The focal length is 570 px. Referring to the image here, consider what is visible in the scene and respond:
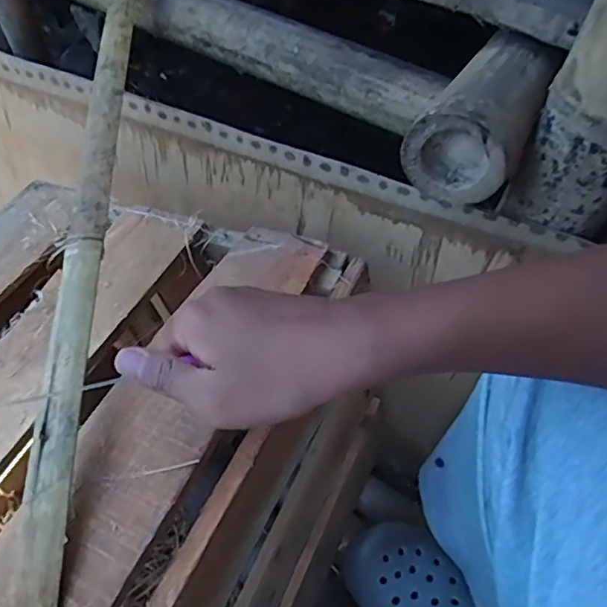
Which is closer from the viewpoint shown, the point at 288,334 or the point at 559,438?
the point at 288,334

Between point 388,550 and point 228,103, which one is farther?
point 228,103

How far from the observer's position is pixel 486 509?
1.468ft

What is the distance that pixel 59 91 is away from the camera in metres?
0.625

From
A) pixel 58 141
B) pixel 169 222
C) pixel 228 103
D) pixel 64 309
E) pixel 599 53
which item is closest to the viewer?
pixel 599 53

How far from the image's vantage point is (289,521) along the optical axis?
487 mm

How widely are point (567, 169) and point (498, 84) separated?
0.080 m

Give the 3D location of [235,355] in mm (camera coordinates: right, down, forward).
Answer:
(-35, 27, 298)

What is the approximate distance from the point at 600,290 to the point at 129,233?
389mm

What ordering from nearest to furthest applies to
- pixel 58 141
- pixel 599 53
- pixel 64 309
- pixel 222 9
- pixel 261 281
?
pixel 599 53 → pixel 64 309 → pixel 261 281 → pixel 222 9 → pixel 58 141

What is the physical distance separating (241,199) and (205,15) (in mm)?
206

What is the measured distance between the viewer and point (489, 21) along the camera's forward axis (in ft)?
1.496

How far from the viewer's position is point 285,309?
12.12 inches

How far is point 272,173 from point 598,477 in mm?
368

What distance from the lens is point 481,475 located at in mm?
454

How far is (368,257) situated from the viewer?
0.561 m

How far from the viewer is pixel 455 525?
55.8 cm

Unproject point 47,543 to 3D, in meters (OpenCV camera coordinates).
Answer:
(-0.141, 0.132, 0.317)

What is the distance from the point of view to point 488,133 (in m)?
0.387

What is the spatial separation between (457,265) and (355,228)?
0.329ft

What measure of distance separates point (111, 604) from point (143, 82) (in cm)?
115.5

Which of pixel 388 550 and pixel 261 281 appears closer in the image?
pixel 261 281

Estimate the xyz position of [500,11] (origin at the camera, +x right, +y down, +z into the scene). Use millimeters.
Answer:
(153, -228, 445)
